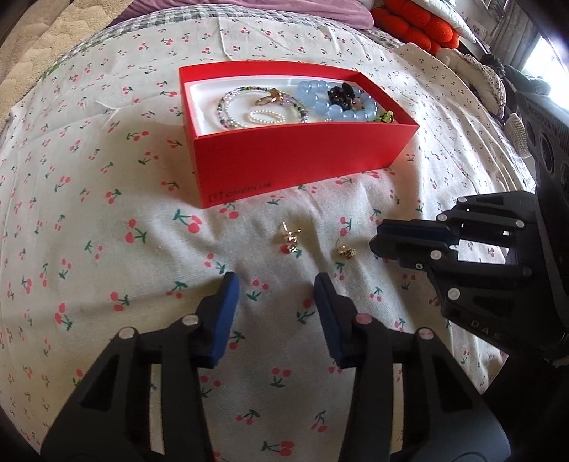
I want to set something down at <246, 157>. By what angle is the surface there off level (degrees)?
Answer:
84
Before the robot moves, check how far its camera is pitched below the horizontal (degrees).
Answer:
63
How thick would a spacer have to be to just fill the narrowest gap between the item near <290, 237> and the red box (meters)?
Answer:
0.023
